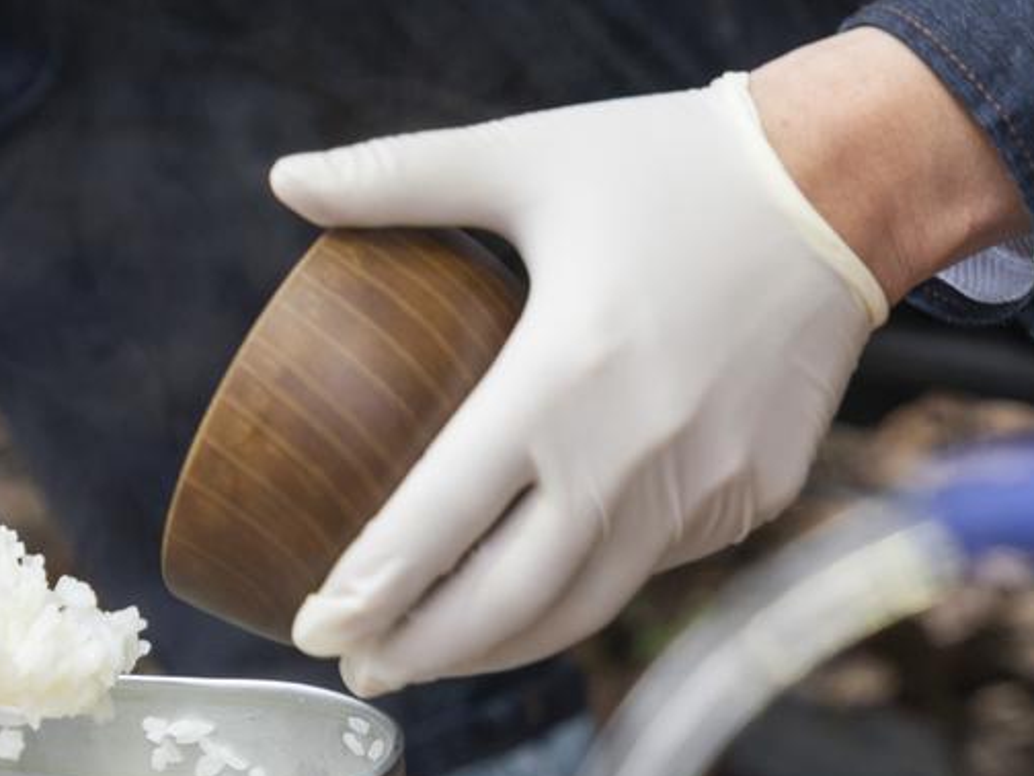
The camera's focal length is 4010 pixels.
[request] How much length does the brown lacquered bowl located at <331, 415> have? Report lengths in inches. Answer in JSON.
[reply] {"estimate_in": 4.2}
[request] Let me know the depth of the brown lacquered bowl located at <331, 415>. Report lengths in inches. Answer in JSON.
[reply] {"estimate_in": 36.7}
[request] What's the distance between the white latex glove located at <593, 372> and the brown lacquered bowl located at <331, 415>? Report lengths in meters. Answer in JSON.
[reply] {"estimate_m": 0.062}
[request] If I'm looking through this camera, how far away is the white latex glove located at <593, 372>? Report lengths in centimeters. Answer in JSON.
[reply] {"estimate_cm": 92.3}
